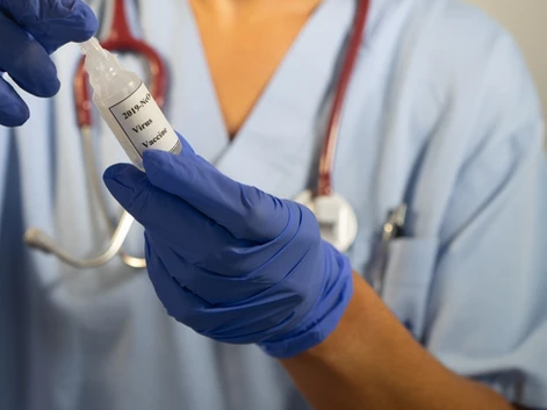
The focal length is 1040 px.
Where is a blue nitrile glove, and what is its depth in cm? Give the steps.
Position in the image: (232, 254)
Edge pixels: (112, 166), (332, 329)
Size in pixels = √((332 − 112)² + (329 − 166)²) = 274 px
Real size ≈ 14.7 cm
Depth = focal length × real size / size in pixels = 1040 × 14.7 / 274 = 55.8 cm
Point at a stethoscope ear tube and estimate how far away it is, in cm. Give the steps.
Position in the image: (95, 261)
Edge pixels: (26, 244), (145, 260)
Size in pixels = √((145 − 26)² + (260 − 244)²) = 120 px
Real size ≈ 7.8 cm
Depth = focal length × real size / size in pixels = 1040 × 7.8 / 120 = 67.6 cm
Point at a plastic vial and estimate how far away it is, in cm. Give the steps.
Position in the image: (127, 106)
Edge pixels: (84, 42), (174, 153)
Size in pixels = √((174 − 84)² + (153 − 42)²) = 143 px
Real size ≈ 7.4 cm
Depth = focal length × real size / size in pixels = 1040 × 7.4 / 143 = 53.8 cm
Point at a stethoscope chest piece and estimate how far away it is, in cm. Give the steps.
Position in the image: (332, 218)
Edge pixels: (309, 191), (352, 243)
Size in pixels = √((352 − 309)² + (243 − 191)²) = 67 px
Real size ≈ 4.4 cm
Depth = focal length × real size / size in pixels = 1040 × 4.4 / 67 = 68.3 cm
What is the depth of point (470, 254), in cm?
67.6
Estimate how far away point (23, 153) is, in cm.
71.1
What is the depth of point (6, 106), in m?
0.555
